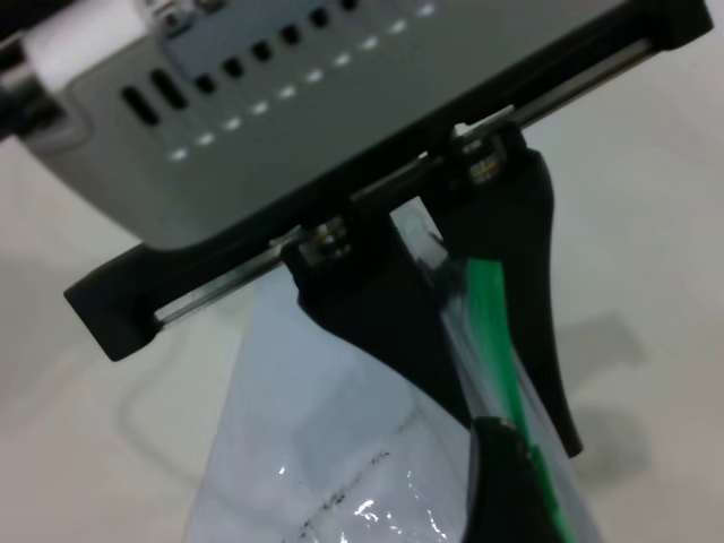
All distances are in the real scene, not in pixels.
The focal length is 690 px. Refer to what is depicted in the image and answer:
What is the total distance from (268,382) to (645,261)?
17.7 cm

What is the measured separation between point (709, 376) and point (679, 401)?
0.016 meters

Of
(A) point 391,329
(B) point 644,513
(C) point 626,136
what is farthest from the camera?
(C) point 626,136

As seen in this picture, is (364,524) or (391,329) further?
(364,524)

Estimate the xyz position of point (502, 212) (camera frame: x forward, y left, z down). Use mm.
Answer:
(140, -30, -13)

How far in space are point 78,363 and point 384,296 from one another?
0.829ft

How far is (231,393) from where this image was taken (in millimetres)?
323

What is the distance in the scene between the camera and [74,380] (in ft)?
1.130

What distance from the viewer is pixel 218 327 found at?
34.2 centimetres

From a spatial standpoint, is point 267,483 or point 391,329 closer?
point 391,329

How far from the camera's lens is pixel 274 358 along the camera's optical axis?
0.324 metres

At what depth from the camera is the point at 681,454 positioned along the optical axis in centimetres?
25.4

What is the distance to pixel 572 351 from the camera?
291mm

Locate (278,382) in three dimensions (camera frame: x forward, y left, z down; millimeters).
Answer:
(318, 35, 49)

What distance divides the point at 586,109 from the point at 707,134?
0.058 m

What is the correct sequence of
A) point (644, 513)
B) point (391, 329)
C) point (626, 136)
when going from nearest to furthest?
point (391, 329) → point (644, 513) → point (626, 136)

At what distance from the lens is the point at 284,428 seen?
0.305 metres

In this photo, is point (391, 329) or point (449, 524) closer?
point (391, 329)

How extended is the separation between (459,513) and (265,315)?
0.131 meters

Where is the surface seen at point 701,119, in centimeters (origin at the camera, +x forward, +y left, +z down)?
(33.8, -16.8, -7.7)

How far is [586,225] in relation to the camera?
323mm

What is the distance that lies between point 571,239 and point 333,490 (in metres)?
0.157

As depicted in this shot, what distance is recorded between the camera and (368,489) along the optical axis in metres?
0.280
